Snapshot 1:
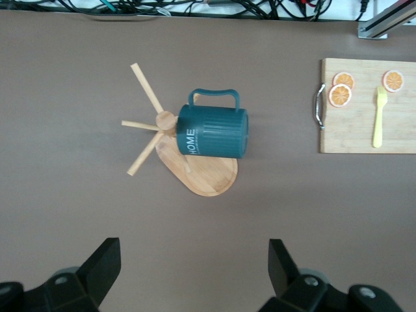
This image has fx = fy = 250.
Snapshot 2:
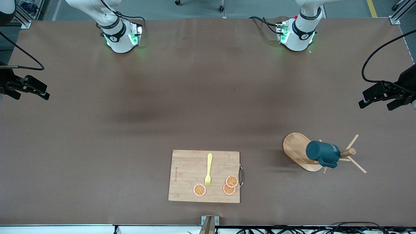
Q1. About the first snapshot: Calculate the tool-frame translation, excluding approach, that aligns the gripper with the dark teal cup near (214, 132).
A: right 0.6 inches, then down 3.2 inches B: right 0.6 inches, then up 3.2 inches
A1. B

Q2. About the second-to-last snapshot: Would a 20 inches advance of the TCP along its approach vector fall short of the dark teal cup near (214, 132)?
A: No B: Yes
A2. A

